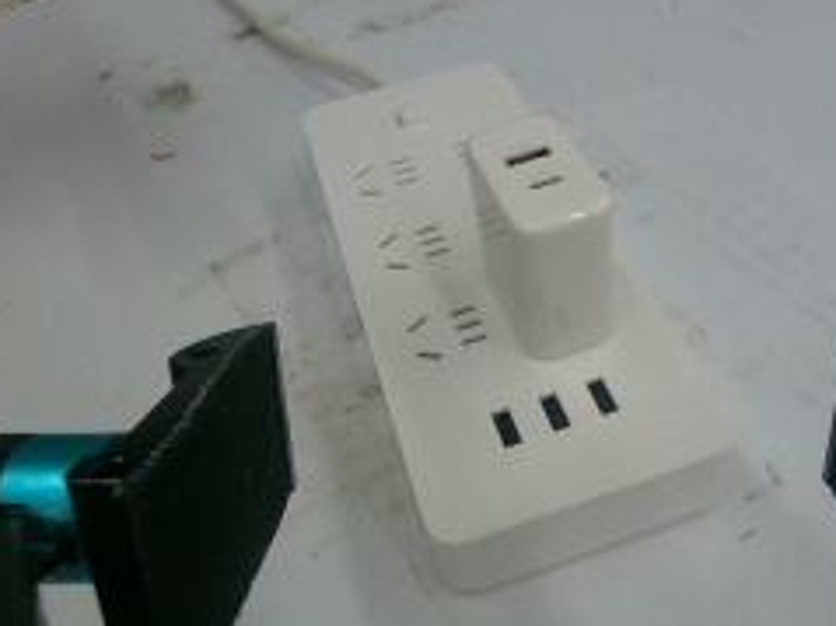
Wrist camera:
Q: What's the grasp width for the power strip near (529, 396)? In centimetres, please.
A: 8.1 centimetres
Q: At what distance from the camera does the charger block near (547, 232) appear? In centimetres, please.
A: 18.3 centimetres
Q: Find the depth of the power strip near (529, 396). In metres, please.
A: 0.211 metres
